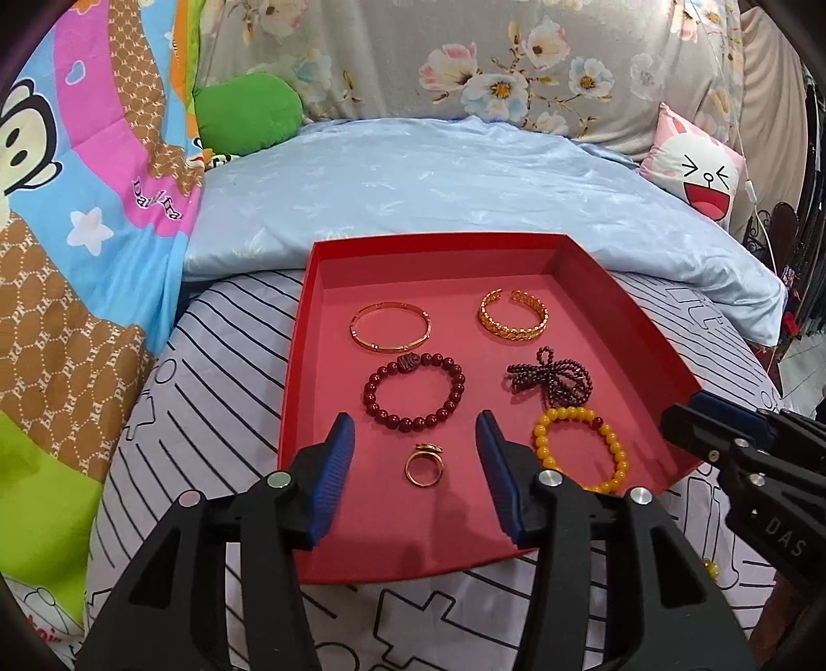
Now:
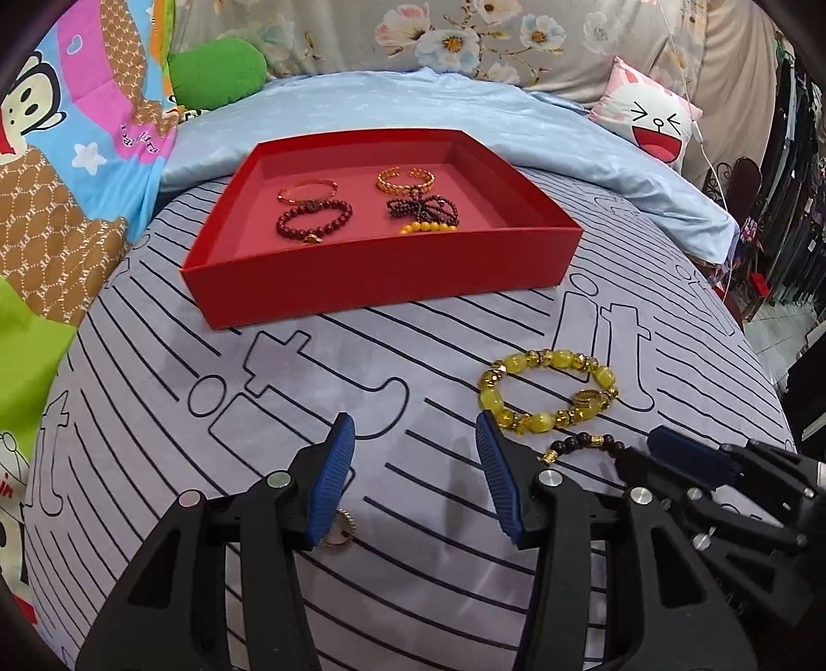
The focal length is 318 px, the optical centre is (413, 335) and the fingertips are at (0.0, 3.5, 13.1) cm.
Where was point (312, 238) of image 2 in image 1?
[429, 445]
